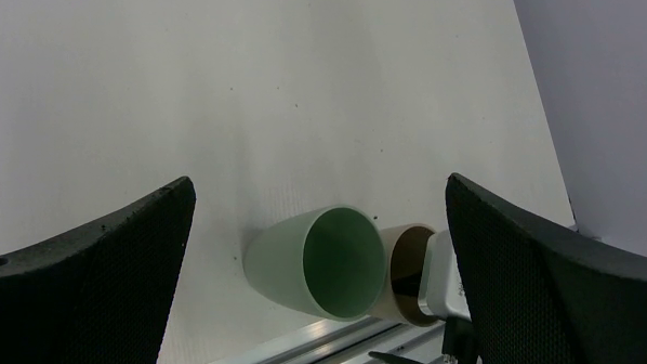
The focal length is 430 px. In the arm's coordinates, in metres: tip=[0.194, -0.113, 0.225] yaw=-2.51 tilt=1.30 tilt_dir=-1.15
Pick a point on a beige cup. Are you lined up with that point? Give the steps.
Beige cup: pixel (404, 242)
Going straight down, the gripper lands at: (141, 237)
Error right in the image: about 0.190 m
Error up in the image: about -0.001 m
Image right, in the arm's axes = (cos(yaw), sin(yaw)) = (cos(-2.51), sin(-2.51)) = (-0.807, -0.590)
Image up, in the arm's axes = (-sin(yaw), cos(yaw)) = (0.590, -0.807)
Move = error right * image right + error up * image up = 0.190 * (-0.807, -0.590) + (-0.001) * (0.590, -0.807) = (-0.154, -0.111) m
Target = tip + move = (0.194, -0.113) + (-0.154, -0.111) = (0.040, -0.224) m
Distance to move = sqrt((-0.154)^2 + (-0.111)^2) = 0.190 m
Lined up (within 0.02 m)? 0.190 >= 0.02, so no
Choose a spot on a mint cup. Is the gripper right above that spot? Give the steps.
Mint cup: pixel (317, 263)
Going straight down, the gripper lands at: (141, 237)
Error right in the image: about 0.136 m
Error up in the image: about -0.018 m
Image right, in the arm's axes = (cos(yaw), sin(yaw)) = (cos(-2.51), sin(-2.51)) = (-0.807, -0.590)
Image up, in the arm's axes = (-sin(yaw), cos(yaw)) = (0.590, -0.807)
Move = error right * image right + error up * image up = 0.136 * (-0.807, -0.590) + (-0.018) * (0.590, -0.807) = (-0.120, -0.066) m
Target = tip + move = (0.194, -0.113) + (-0.120, -0.066) = (0.074, -0.179) m
Distance to move = sqrt((-0.120)^2 + (-0.066)^2) = 0.137 m
Lined up (within 0.02 m)? 0.137 >= 0.02, so no
